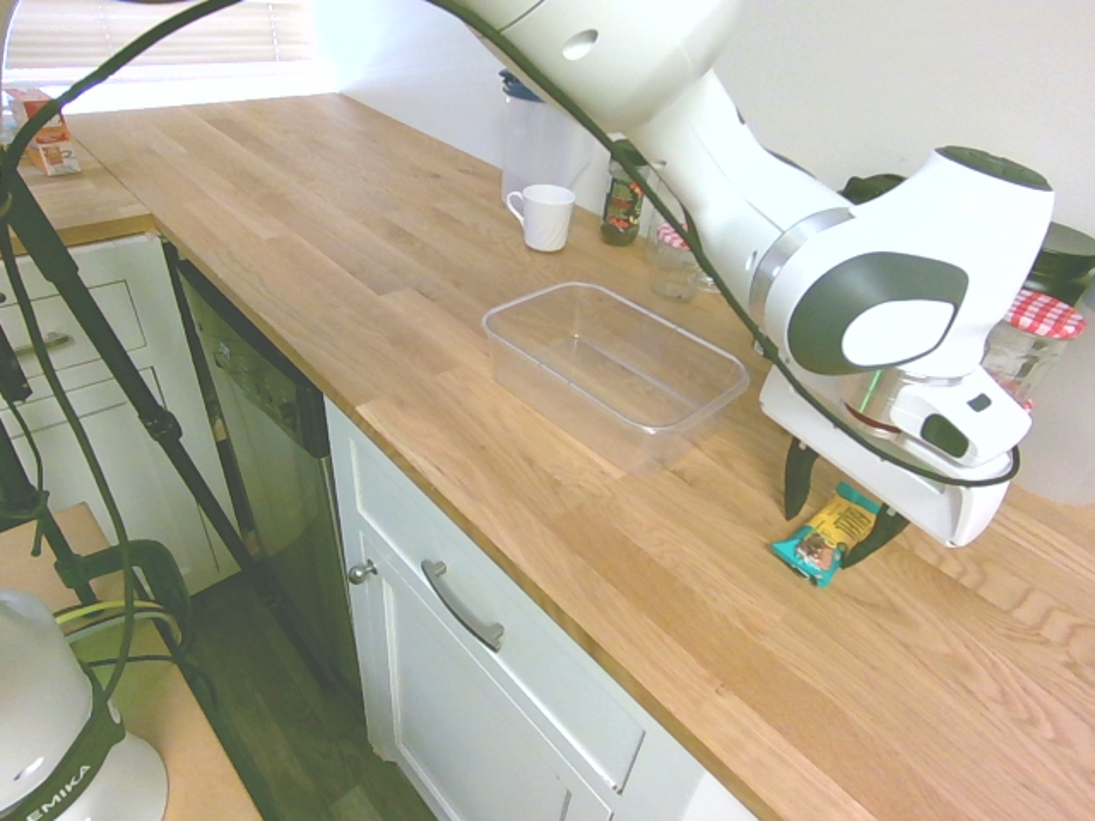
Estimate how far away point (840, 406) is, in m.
0.526
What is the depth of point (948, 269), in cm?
37.3
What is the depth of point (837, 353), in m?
0.385
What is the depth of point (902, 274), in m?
0.363
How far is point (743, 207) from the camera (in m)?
0.438
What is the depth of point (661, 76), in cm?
25.8
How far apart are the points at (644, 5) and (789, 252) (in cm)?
19.7
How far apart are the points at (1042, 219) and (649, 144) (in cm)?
22.8
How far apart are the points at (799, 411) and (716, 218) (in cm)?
19.9
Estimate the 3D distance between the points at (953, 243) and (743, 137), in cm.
14.0
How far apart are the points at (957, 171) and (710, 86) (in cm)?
14.8
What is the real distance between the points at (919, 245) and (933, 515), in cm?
21.7
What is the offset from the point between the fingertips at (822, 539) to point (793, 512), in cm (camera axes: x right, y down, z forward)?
-2.1, -2.3, 1.7
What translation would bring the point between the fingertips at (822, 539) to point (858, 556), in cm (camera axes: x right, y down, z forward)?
1.2, 0.6, -4.4
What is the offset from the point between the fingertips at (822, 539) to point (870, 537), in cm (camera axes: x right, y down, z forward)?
1.4, -1.4, -6.2
